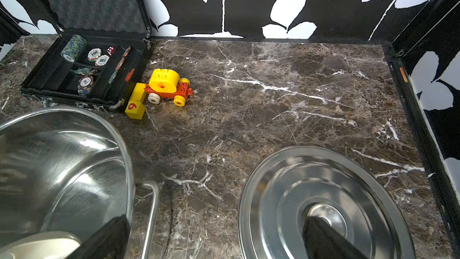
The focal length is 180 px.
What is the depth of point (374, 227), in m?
0.286
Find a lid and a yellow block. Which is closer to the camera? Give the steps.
Lid: at (305, 181), depth ≈ 32.1 cm
Yellow block: at (165, 78), depth ≈ 38.9 cm
Depths: 32.1 < 38.9
Closer: lid
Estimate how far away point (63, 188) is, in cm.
32.0
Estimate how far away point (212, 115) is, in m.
0.412
